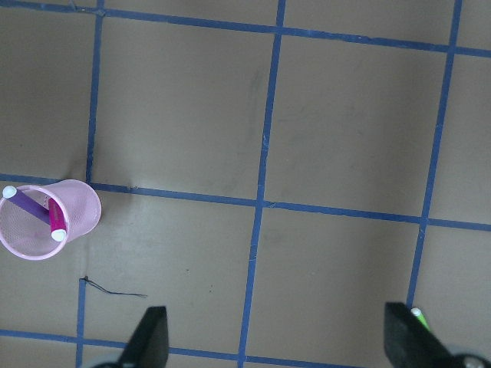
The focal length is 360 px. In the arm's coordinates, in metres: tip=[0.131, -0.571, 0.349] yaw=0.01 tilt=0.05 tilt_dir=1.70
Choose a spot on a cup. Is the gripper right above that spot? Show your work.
Cup: at (83, 207)
Spot straight below the gripper: (258, 209)
Error right in the picture ≈ -0.226 m
Error up in the picture ≈ 0.016 m
Picture right, in the arm's axes = (cos(yaw), sin(yaw)) = (cos(0.01), sin(0.01)) = (1.000, 0.010)
Picture up, in the arm's axes = (-sin(yaw), cos(yaw)) = (-0.010, 1.000)
Move = error right · picture right + error up · picture up = -0.226 · (1.000, 0.010) + 0.016 · (-0.010, 1.000) = (-0.226, 0.014) m
Goal = tip + move = (0.131, -0.571) + (-0.226, 0.014) = (-0.095, -0.557) m
Distance to move = √((-0.226)² + 0.014²) = 0.226 m
Lined up (within 0.02 m)? 0.226 ≥ 0.02, so no
